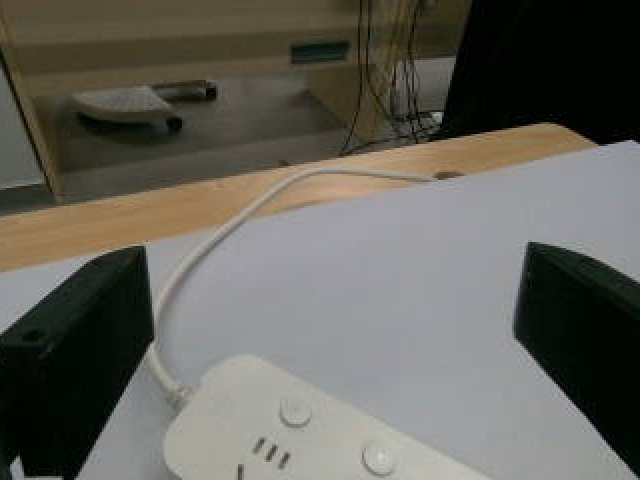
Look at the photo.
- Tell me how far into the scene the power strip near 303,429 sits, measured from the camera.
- 7.8 in
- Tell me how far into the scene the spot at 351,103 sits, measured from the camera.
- 66.8 in
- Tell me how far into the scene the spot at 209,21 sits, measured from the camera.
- 47.2 in
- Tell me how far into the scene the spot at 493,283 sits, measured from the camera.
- 13.0 in
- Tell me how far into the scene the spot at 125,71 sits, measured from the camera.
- 46.7 in
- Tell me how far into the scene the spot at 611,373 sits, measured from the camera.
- 3.0 in
